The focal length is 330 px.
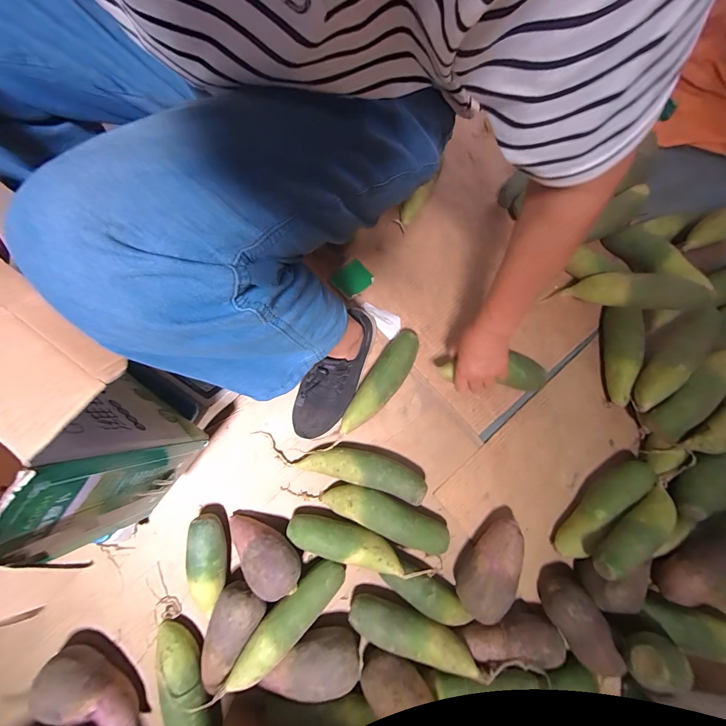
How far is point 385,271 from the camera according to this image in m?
0.66

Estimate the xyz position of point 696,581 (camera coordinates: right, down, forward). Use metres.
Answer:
(0.489, 0.321, 0.491)

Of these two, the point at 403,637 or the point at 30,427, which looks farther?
the point at 403,637

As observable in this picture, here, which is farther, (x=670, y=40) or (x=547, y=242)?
(x=547, y=242)

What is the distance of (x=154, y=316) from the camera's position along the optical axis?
19.0cm

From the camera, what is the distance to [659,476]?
22.13 inches

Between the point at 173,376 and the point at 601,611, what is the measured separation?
750 millimetres

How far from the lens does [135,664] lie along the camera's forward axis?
20.70 inches

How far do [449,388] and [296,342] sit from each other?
37.7 cm

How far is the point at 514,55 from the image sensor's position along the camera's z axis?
183mm

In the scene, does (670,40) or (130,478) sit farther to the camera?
(130,478)

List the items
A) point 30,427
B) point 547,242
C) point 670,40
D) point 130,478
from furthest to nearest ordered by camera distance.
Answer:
point 130,478
point 547,242
point 30,427
point 670,40

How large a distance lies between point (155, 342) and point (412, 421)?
1.519 feet

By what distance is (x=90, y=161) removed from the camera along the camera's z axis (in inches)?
6.55

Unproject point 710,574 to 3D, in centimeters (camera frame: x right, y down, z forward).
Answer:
(49.5, 30.2, 47.6)

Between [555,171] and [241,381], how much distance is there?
33.0cm

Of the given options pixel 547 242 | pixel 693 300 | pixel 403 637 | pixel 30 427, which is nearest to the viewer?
pixel 30 427

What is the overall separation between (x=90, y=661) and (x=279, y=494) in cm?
35.1

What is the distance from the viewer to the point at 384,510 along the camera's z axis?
21.03 inches

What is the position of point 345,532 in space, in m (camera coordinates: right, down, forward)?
(-0.027, 0.267, 0.528)

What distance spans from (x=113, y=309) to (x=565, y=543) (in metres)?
0.67

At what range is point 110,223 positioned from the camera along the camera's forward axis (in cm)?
16.5

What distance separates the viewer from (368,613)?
20.08 inches
